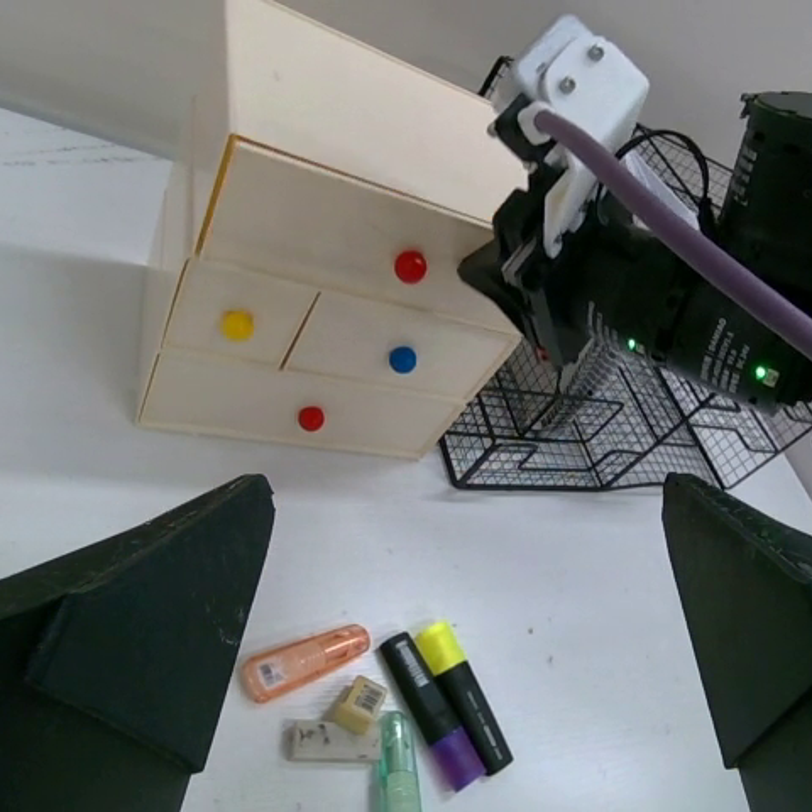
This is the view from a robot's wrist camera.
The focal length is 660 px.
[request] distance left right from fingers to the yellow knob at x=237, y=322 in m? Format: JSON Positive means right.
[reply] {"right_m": -0.144}
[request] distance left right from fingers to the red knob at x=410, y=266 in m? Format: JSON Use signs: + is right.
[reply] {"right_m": -0.039}
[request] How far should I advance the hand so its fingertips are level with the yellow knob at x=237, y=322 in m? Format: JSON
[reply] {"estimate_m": 0.212}
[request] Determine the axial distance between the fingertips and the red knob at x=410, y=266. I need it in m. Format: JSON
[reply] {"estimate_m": 0.231}
